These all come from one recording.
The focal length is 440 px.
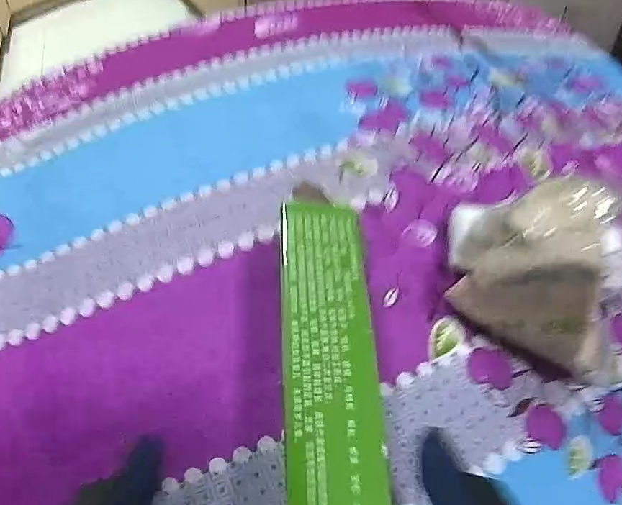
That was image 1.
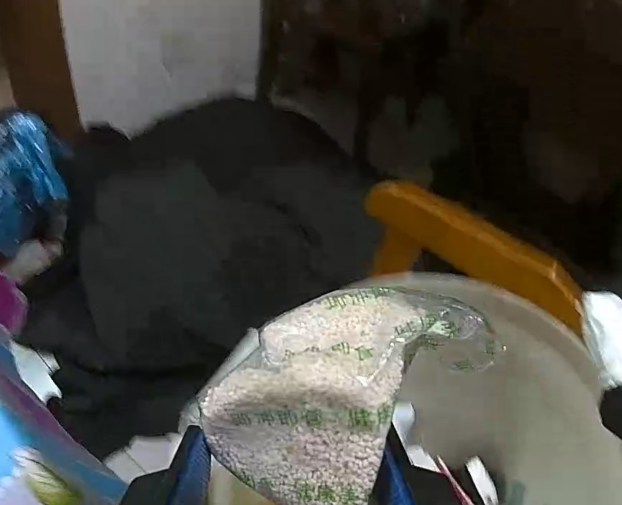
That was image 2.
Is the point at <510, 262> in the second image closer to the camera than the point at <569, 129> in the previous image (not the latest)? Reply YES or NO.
NO
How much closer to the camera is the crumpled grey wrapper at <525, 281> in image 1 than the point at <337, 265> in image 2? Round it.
67cm
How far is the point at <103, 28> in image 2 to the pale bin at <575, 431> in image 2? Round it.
113cm
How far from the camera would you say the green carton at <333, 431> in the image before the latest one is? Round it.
10cm
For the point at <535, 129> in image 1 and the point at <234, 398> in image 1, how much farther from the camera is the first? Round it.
11cm
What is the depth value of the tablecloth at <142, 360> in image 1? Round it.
15cm
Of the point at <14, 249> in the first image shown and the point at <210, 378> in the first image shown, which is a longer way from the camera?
The point at <14, 249> in the first image shown
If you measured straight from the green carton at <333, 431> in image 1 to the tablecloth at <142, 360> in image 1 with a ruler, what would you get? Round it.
8cm
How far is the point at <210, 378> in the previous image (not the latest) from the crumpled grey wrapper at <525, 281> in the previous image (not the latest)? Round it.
11cm
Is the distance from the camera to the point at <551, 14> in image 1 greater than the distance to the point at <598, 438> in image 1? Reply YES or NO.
YES
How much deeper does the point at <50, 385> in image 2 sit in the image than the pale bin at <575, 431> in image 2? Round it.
48cm
